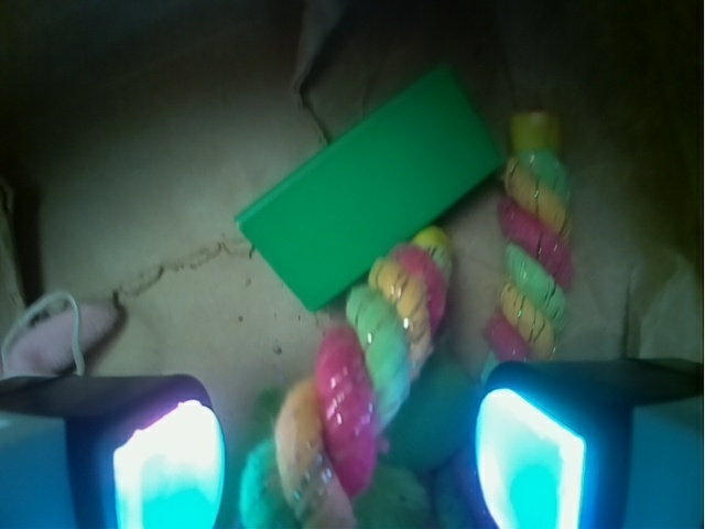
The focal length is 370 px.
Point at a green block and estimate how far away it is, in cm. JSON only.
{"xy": [392, 173], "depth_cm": 8.5}
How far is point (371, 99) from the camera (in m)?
0.100
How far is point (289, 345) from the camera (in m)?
0.108
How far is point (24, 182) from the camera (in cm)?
11.2
